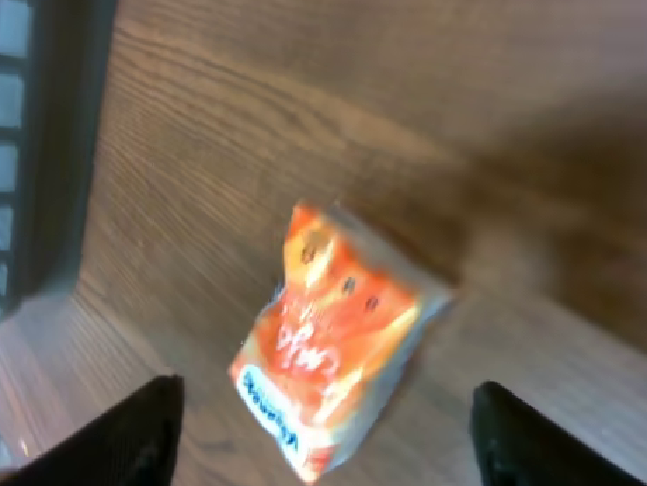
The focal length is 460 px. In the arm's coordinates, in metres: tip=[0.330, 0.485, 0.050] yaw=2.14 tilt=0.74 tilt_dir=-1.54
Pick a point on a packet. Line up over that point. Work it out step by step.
Packet: at (333, 337)
Where the gripper would land: (448, 337)
Error right in the image ≈ -0.022 m
Error up in the image ≈ 0.003 m
Image right, in the arm's axes = (cos(yaw), sin(yaw)) = (cos(2.14), sin(2.14)) = (-0.539, 0.842)
Image up, in the arm's axes = (-sin(yaw), cos(yaw)) = (-0.842, -0.539)
Move = error right · image right + error up · image up = -0.022 · (-0.539, 0.842) + 0.003 · (-0.842, -0.539) = (0.009, -0.020) m
New position = tip + move = (0.330, 0.485) + (0.009, -0.020) = (0.339, 0.465) m
Distance to move = √(0.009² + (-0.020)²) = 0.022 m
Lined up to begin with (within 0.02 m)? 0.022 ≥ 0.02, so no
